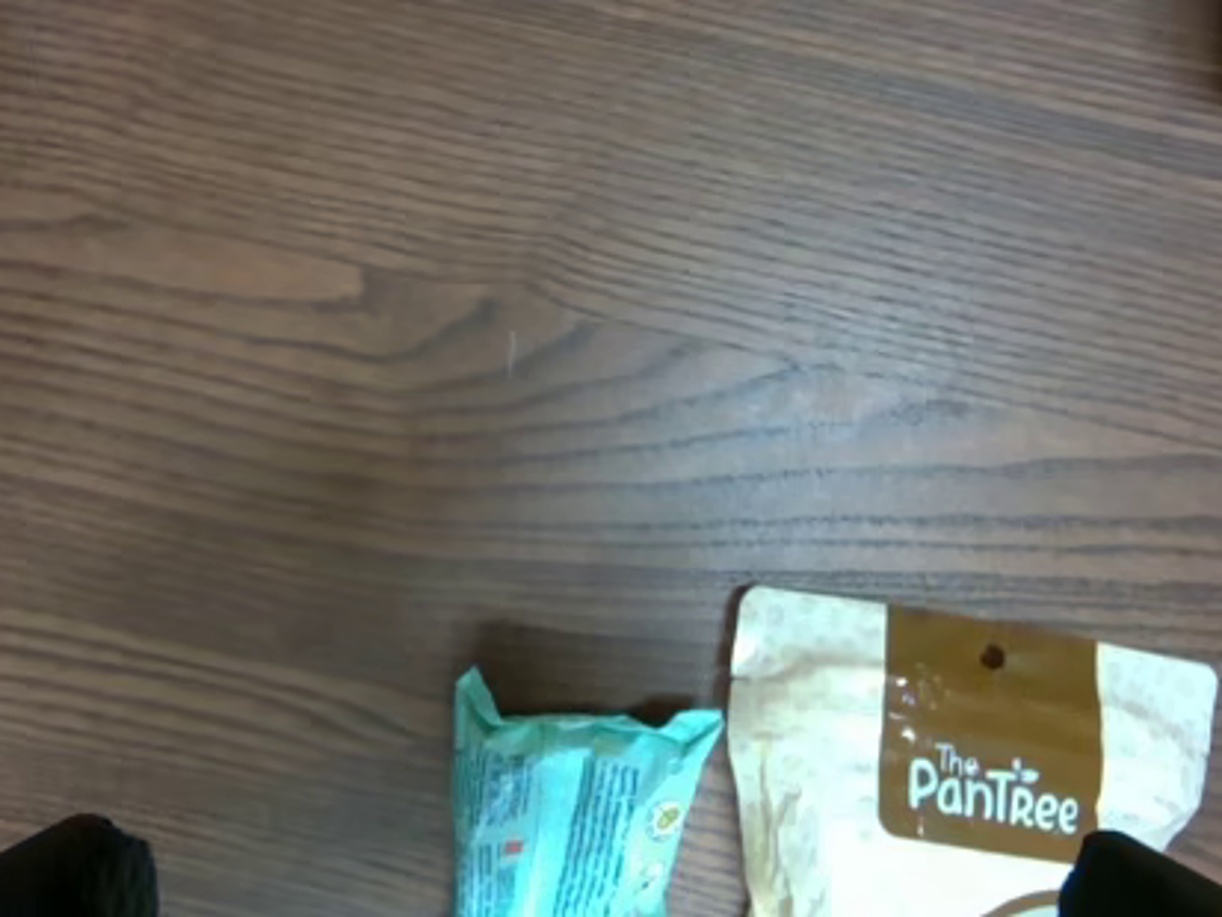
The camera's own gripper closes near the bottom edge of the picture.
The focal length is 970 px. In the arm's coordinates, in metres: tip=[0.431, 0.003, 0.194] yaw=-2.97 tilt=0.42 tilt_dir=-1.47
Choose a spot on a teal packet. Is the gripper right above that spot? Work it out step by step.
Teal packet: pixel (572, 785)
Spot straight below the gripper: (572, 620)
Error right in the picture ≈ 0.000 m
Error up in the picture ≈ -0.043 m
Picture right, in the arm's axes = (cos(yaw), sin(yaw)) = (cos(-2.97), sin(-2.97)) = (-0.985, -0.171)
Picture up, in the arm's axes = (-sin(yaw), cos(yaw)) = (0.171, -0.985)
Move = error right · picture right + error up · picture up = 0.000 · (-0.985, -0.171) + (-0.043) · (0.171, -0.985) = (-0.007, 0.042) m
New position = tip + move = (0.431, 0.003) + (-0.007, 0.042) = (0.424, 0.045) m
Distance to move = √((-0.007)² + 0.042²) = 0.043 m
Lined up (within 0.02 m)? 0.043 ≥ 0.02, so no
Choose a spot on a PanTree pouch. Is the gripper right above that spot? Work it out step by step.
PanTree pouch: pixel (945, 740)
Spot straight below the gripper: (572, 620)
Error right in the picture ≈ 0.106 m
Error up in the picture ≈ -0.031 m
Picture right, in the arm's axes = (cos(yaw), sin(yaw)) = (cos(-2.97), sin(-2.97)) = (-0.985, -0.171)
Picture up, in the arm's axes = (-sin(yaw), cos(yaw)) = (0.171, -0.985)
Move = error right · picture right + error up · picture up = 0.106 · (-0.985, -0.171) + (-0.031) · (0.171, -0.985) = (-0.110, 0.012) m
New position = tip + move = (0.431, 0.003) + (-0.110, 0.012) = (0.321, 0.015) m
Distance to move = √((-0.110)² + 0.012²) = 0.111 m
Lined up (within 0.02 m)? 0.111 ≥ 0.02, so no
